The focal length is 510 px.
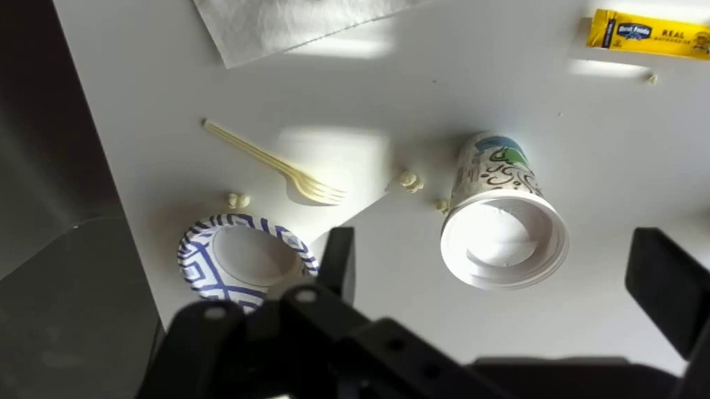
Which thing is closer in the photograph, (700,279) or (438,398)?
(438,398)

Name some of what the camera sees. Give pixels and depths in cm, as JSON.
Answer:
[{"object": "upright coffee cup", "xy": [499, 166], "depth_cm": 38.9}, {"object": "patterned bowl", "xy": [206, 266], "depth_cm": 58.3}, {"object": "pale fork", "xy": [310, 186], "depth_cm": 50.3}, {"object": "napkin", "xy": [321, 3], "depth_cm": 40.7}, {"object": "white lid", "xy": [501, 239], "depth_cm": 38.2}, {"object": "yellow mayonnaise packet", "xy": [661, 36], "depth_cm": 36.9}]

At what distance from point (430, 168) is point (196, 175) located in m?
0.237

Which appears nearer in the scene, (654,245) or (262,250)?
(654,245)

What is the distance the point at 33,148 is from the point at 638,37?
97.3 cm

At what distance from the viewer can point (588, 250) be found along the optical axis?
0.513m

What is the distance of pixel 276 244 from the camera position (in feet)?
1.867

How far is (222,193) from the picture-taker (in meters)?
0.540

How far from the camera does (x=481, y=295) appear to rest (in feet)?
1.885

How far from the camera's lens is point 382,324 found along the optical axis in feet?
0.319

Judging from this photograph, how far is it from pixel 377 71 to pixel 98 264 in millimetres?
1731

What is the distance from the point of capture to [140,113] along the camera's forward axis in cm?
49.7

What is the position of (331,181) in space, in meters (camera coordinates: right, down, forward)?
(-0.023, -0.018, 0.509)

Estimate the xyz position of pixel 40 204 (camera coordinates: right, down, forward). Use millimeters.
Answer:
(-561, 8, 962)

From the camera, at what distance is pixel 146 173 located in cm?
53.8

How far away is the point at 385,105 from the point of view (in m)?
0.451

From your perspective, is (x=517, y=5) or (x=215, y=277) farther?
(x=215, y=277)

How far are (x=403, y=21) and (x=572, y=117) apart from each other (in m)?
0.168
